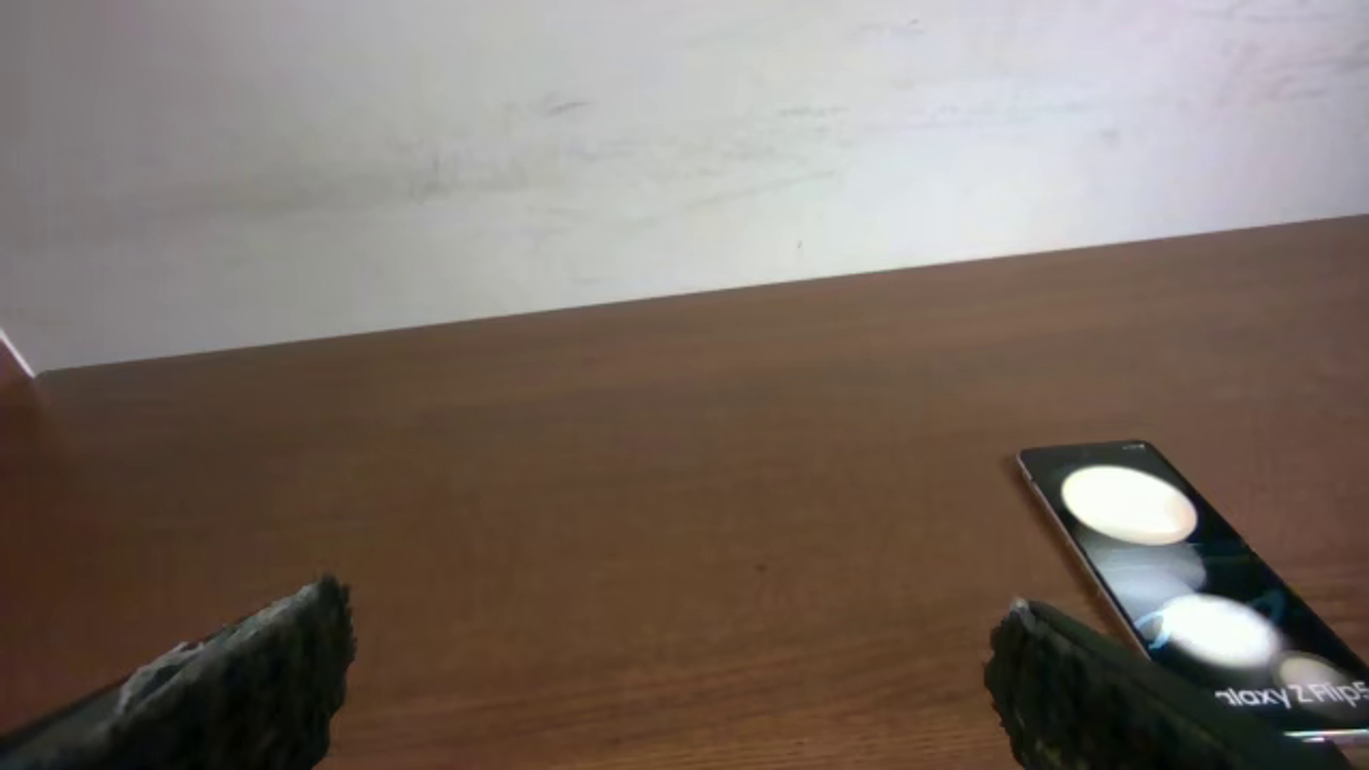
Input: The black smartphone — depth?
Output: 289 millimeters
